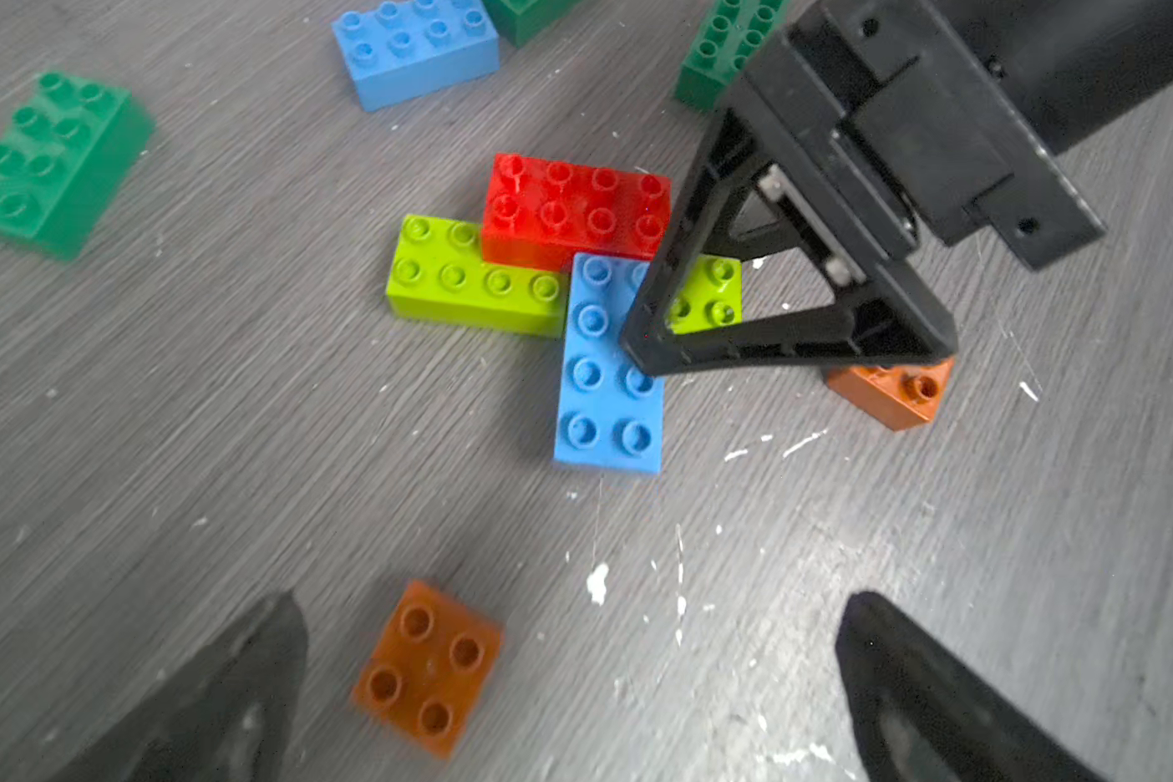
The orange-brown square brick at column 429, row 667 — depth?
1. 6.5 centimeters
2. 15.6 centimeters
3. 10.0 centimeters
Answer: 2
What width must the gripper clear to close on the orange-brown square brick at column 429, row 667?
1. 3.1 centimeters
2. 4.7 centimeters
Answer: 1
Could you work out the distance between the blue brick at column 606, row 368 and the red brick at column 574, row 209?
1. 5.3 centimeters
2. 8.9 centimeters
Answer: 1
